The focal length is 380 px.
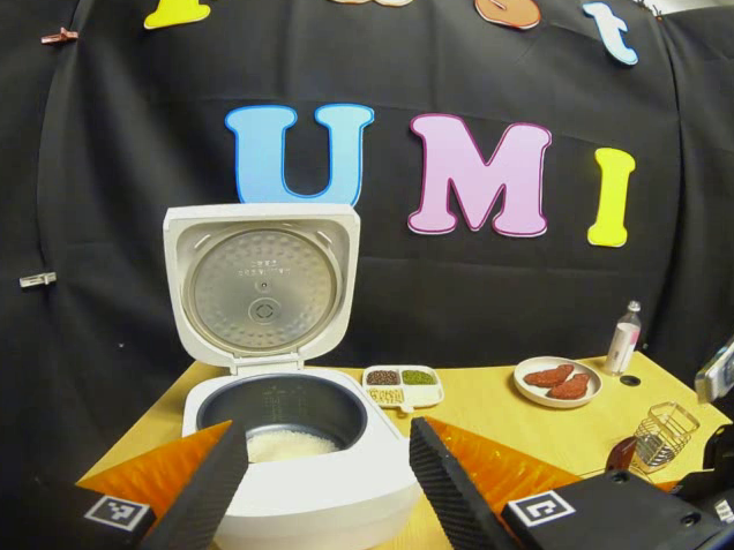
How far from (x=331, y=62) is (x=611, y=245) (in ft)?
2.784

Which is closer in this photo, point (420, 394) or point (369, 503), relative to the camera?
point (369, 503)

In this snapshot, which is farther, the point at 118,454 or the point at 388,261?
the point at 388,261

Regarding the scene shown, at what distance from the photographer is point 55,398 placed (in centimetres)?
67.8

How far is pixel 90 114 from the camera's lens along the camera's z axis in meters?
0.626

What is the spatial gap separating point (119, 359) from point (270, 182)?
660mm

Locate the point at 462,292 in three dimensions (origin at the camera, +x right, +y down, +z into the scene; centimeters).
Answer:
(21.8, 4.6, 82.3)

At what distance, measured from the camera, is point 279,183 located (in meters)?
0.735

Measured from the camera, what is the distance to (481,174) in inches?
29.96

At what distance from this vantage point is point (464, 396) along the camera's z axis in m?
0.677

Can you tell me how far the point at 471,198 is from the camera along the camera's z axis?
774mm

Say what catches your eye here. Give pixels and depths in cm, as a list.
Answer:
- dark inner pot (282,412): 49.5 cm

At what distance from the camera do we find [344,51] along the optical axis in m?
0.670

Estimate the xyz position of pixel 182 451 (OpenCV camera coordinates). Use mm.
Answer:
(-65, 76, 110)

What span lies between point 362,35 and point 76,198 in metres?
0.817

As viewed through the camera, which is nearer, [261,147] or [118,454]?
[118,454]

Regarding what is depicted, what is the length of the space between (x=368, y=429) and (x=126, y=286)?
0.710 metres

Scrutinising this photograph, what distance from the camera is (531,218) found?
0.787 metres
